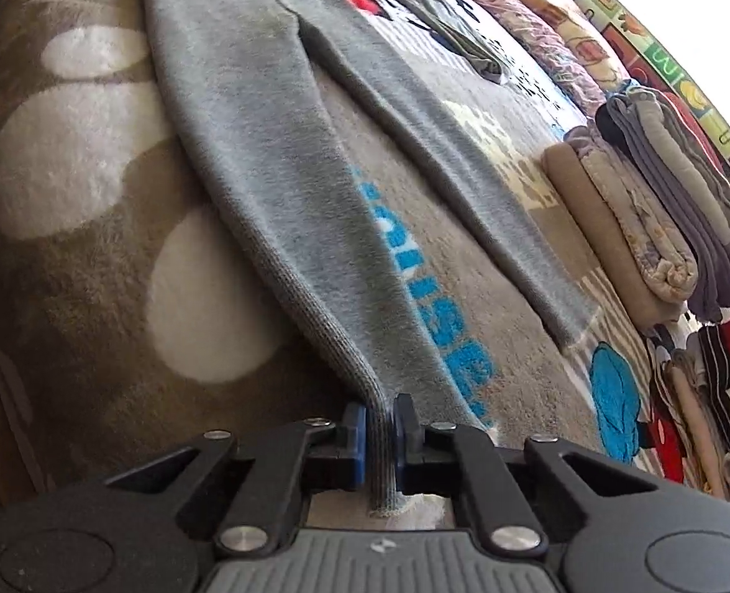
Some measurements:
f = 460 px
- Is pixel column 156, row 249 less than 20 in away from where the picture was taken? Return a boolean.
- true
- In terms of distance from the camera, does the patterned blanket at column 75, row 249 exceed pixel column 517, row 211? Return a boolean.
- false
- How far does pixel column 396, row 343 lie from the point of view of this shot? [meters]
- Around 0.202 m.
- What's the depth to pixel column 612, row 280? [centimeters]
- Somewhere near 46.0 cm.
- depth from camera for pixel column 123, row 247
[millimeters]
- Close to 163 mm.
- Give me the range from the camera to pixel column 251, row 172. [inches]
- Around 8.2 in.
